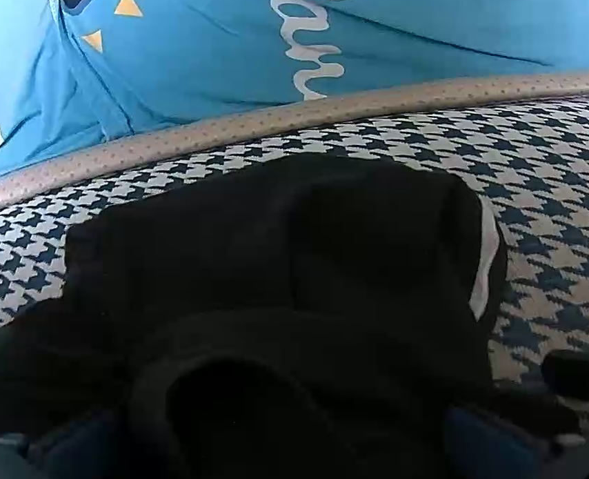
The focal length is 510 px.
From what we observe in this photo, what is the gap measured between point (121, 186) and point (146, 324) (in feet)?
0.620

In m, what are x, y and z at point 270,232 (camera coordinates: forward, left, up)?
(0.161, 0.007, 0.002)

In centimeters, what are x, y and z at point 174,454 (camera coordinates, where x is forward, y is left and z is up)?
(10.2, 2.6, -4.6)

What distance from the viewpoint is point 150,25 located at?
0.335 m

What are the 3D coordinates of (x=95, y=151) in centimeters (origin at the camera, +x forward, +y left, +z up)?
(34.7, 14.2, 6.5)

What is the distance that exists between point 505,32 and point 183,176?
0.873 ft

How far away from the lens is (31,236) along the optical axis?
29.2 cm

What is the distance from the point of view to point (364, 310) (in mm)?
155

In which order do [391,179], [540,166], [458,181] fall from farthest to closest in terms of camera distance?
[540,166] > [458,181] > [391,179]

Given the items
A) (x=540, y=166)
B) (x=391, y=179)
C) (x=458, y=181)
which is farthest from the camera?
(x=540, y=166)

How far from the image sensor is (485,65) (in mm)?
363

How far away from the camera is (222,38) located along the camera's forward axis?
344 mm

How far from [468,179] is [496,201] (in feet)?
0.076

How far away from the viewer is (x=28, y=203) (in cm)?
33.6

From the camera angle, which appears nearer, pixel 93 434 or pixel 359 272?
pixel 93 434

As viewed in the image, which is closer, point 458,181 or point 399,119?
point 458,181

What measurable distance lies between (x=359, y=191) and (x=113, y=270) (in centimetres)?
8.8

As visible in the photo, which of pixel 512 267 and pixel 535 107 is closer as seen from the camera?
pixel 512 267

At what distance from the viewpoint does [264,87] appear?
0.358 metres

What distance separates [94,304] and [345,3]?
0.283 m

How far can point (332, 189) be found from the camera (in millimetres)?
173

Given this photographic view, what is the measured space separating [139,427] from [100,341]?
0.155ft

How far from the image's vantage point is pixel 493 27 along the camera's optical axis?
35.4 cm
